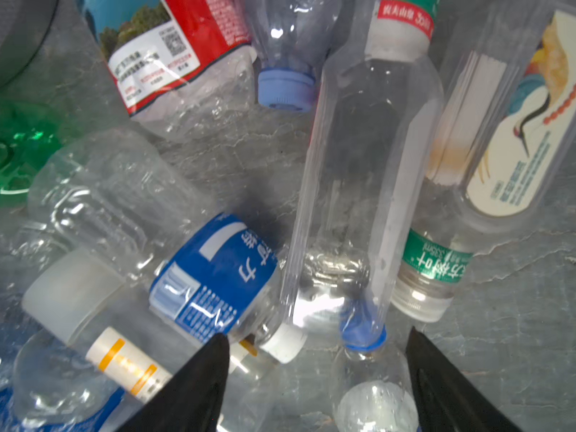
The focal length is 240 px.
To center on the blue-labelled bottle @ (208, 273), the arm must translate left.
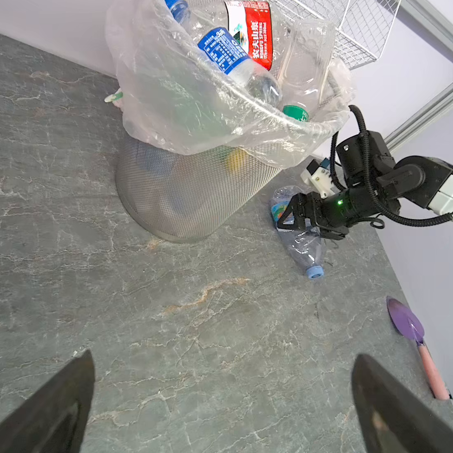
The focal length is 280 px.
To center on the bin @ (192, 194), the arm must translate left.
